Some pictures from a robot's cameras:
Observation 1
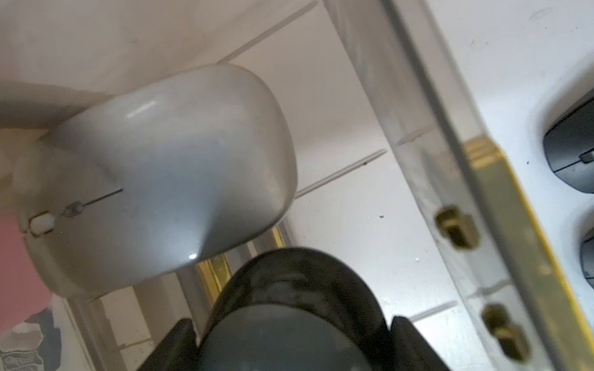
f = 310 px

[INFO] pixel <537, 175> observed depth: 23 centimeters
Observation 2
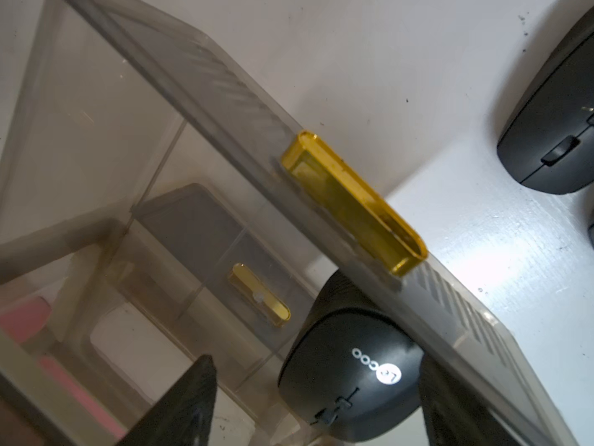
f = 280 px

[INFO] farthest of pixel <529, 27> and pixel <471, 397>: Pixel <529, 27>
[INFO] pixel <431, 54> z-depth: 16 centimeters
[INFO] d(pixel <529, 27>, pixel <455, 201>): 10 centimeters
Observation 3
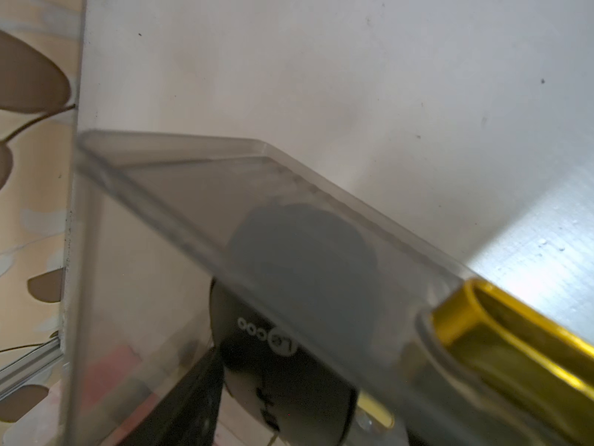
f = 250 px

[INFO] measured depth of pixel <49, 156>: 29 centimeters
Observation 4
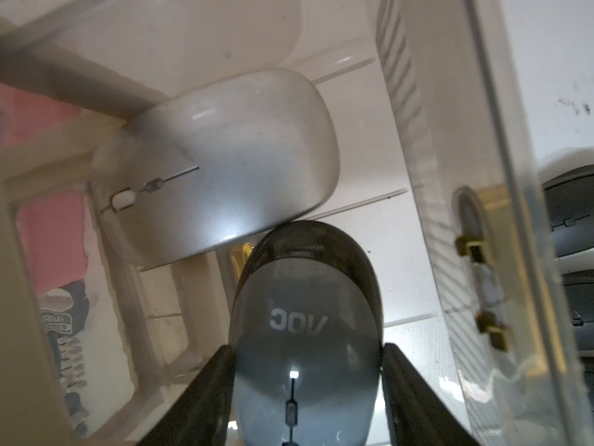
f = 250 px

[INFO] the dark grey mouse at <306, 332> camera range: 9 centimeters
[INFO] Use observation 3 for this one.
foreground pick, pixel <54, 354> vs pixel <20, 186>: Pixel <20, 186>
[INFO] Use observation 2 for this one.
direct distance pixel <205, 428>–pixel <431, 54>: 20 centimeters
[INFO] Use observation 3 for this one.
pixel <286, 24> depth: 16 centimeters
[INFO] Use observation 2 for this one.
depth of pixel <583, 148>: 14 centimeters
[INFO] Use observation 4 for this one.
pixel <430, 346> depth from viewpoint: 26 centimeters
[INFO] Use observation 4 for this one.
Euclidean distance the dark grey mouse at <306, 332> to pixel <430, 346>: 24 centimeters
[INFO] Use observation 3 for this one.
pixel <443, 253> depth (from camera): 16 centimeters
